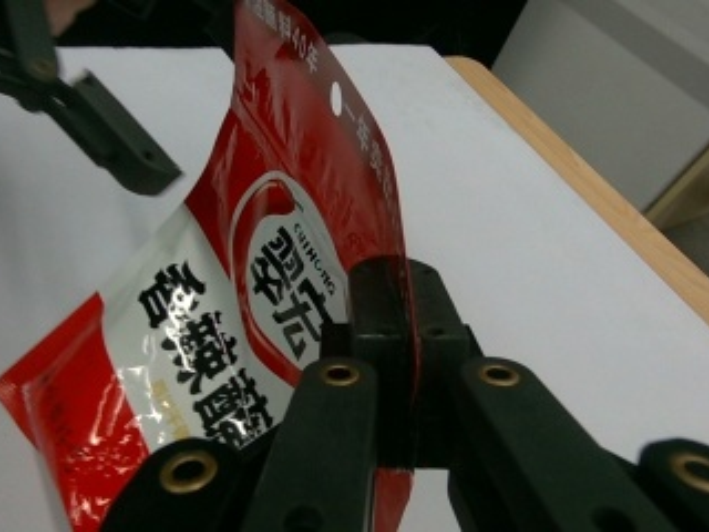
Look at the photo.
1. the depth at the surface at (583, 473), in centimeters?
5.1 cm
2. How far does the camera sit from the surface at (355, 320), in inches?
3.3 in
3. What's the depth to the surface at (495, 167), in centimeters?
43.6 cm
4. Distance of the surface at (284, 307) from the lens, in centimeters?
16.3 cm
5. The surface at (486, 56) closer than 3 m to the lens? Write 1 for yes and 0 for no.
1
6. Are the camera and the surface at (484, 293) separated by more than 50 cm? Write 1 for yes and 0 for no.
0
